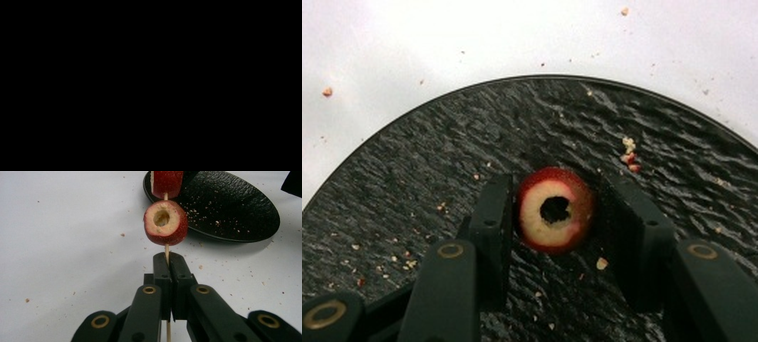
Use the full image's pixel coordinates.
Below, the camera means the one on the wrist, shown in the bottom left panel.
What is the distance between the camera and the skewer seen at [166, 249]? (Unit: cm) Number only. 9.9
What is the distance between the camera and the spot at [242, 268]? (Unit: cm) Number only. 18.0
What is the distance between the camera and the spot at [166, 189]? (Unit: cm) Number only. 10.6
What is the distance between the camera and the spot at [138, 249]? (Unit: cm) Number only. 17.5
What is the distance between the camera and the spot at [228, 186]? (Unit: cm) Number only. 28.1
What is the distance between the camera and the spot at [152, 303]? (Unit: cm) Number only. 6.3
